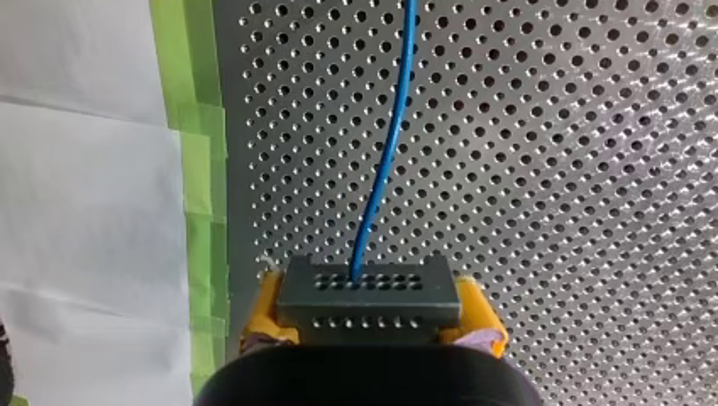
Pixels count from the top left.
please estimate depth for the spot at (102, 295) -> 571 millimetres
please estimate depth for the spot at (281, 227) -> 480 millimetres
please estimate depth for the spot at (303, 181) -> 454 millimetres
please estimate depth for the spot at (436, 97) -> 401 millimetres
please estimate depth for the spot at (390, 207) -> 454 millimetres
